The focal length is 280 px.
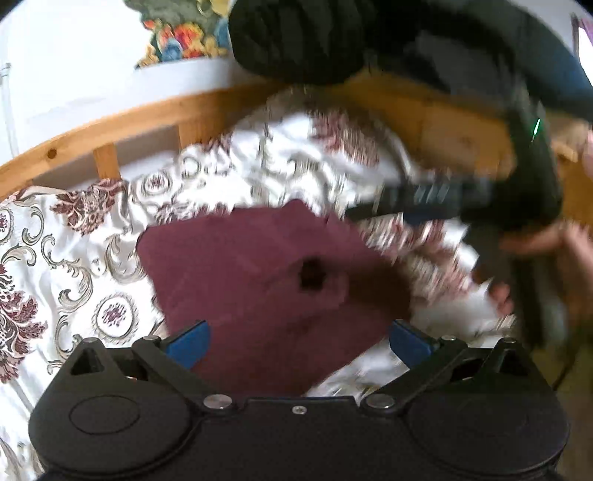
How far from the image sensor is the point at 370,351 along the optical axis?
24.9cm

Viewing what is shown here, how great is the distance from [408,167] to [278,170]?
233 mm

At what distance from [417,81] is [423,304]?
41.6cm

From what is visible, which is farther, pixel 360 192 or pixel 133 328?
pixel 360 192

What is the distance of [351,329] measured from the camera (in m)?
0.27

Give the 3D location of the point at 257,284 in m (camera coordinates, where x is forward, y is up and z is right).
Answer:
(0.314, -0.035, -0.049)

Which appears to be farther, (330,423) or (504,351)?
(504,351)

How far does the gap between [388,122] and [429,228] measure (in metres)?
0.32

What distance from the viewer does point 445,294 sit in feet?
1.01

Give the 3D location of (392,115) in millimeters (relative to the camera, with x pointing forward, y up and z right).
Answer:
(528, 304, 203)

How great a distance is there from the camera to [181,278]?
30.9 cm

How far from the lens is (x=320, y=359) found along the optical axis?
0.24m

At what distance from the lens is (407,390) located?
6.3cm

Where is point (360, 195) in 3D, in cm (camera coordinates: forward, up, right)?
(41.8, 9.2, 9.4)

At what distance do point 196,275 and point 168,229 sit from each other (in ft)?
0.30

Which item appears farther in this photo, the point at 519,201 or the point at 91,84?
the point at 91,84

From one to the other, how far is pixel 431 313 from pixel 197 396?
28.4 centimetres

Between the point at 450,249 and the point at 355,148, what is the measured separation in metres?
0.27

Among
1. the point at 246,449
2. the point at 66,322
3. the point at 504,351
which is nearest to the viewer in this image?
the point at 246,449

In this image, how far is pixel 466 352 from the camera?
8.0 centimetres

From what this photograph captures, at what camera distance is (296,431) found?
1.99 inches

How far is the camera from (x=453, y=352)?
8.1 centimetres

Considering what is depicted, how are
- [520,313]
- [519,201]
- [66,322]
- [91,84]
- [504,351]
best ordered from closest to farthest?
[504,351] < [519,201] < [520,313] < [66,322] < [91,84]
